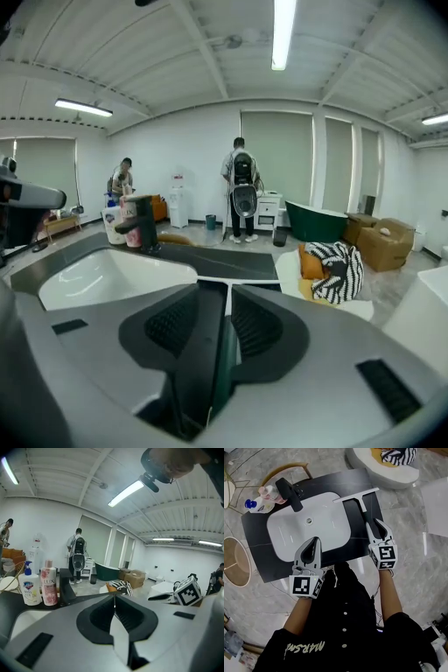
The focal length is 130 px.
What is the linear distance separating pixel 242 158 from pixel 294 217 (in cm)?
137.6

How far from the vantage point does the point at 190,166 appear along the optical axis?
2.752 metres

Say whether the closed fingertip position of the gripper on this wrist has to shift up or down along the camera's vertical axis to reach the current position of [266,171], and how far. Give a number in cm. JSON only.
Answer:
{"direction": "up", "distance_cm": 112.0}

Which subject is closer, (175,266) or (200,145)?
(175,266)

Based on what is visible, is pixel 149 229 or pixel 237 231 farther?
pixel 237 231

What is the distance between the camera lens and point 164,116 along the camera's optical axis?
2.468 m

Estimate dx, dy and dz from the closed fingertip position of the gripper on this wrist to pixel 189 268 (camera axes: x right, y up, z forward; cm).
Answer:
(-7.6, -6.4, 21.6)

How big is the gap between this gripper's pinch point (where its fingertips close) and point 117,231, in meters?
0.304

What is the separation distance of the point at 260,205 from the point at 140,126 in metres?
3.681

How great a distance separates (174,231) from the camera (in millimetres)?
2530

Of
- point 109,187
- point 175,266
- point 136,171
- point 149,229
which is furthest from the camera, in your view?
point 136,171

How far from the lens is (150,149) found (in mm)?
2769

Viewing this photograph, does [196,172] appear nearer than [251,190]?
No

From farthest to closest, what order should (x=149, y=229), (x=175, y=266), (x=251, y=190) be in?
(x=251, y=190) → (x=149, y=229) → (x=175, y=266)

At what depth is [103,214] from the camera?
375mm

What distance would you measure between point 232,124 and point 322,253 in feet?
9.110

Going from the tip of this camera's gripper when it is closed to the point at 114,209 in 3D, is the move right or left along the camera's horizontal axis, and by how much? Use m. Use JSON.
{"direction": "left", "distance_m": 0.378}

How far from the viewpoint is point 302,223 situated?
6.843 ft

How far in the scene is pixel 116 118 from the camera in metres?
2.269

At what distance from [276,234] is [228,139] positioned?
210.8 centimetres

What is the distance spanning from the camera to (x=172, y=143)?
8.692 ft

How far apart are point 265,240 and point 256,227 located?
0.910 feet

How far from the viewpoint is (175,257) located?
36.3cm

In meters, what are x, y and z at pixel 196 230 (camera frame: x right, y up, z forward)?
(-0.553, -0.133, 2.601)

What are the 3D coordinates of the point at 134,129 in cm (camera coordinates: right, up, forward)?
(-243.9, 261.5, 266.9)

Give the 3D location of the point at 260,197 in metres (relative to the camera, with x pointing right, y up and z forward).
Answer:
(0.615, 0.438, 2.110)

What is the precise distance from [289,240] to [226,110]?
2896mm
